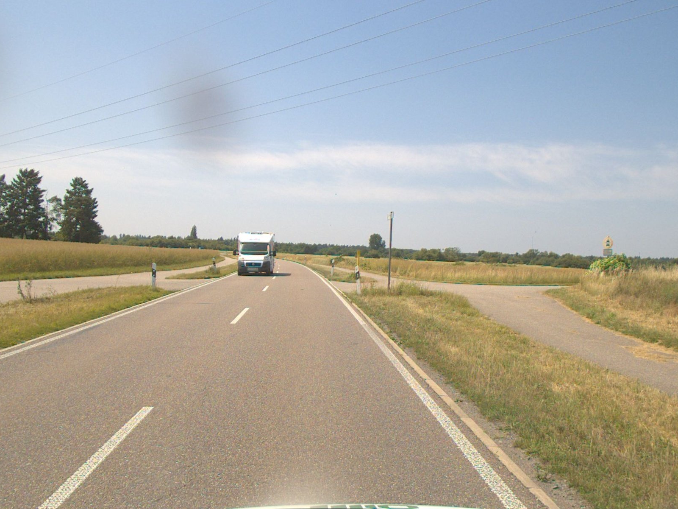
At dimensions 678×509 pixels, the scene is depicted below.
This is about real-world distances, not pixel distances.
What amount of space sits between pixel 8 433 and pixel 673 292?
20.9 meters

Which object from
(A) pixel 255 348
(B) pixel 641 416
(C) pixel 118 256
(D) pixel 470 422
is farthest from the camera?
(C) pixel 118 256

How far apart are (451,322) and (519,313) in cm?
490

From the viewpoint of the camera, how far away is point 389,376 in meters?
8.56

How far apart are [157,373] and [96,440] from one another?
306cm

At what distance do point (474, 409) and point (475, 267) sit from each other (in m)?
50.1

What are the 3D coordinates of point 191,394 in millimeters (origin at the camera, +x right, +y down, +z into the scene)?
(-1591, 1439, 7358)

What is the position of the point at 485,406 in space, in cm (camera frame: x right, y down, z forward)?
(148, 147, 697)

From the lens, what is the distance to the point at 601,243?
3716 centimetres

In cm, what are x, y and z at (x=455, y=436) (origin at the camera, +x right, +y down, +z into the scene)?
(99, 147, 583)

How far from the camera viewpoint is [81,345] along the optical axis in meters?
11.0

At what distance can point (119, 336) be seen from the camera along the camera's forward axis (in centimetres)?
1214

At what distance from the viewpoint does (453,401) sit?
7382 mm

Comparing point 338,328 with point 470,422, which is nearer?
point 470,422

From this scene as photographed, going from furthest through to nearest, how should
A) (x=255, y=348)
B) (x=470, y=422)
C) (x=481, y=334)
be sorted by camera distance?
(x=481, y=334), (x=255, y=348), (x=470, y=422)

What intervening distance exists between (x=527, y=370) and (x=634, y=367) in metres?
2.40

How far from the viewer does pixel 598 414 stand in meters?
6.66

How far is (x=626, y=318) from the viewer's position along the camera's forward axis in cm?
1744

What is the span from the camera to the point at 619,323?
16.4m

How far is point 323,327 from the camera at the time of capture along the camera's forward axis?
13999mm

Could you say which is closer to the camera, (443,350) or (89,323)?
(443,350)

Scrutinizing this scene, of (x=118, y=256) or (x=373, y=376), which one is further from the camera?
(x=118, y=256)

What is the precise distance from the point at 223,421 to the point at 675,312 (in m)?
16.4
